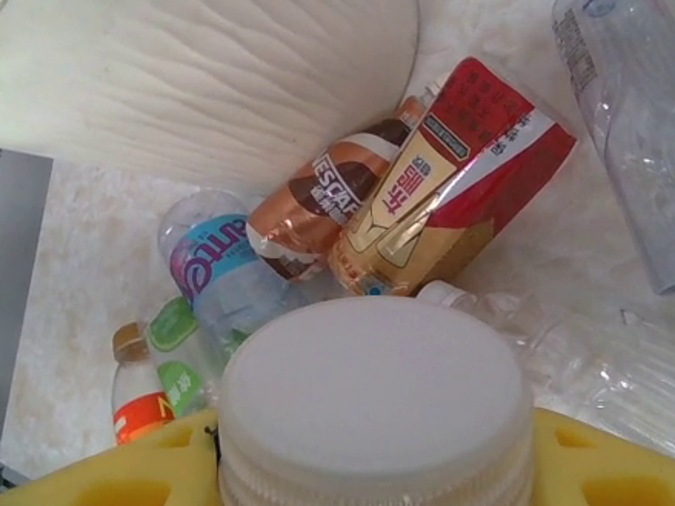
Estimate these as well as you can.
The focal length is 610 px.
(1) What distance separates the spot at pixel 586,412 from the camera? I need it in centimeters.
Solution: Approx. 30cm
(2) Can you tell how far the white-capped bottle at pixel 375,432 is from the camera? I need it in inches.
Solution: Approx. 3in
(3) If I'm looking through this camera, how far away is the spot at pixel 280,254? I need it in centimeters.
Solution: Approx. 38cm
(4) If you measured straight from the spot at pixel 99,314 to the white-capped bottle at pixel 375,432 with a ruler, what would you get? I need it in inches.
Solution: Approx. 24in
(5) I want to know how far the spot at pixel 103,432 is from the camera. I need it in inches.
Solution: Approx. 23in
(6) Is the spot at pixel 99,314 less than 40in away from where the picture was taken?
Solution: Yes
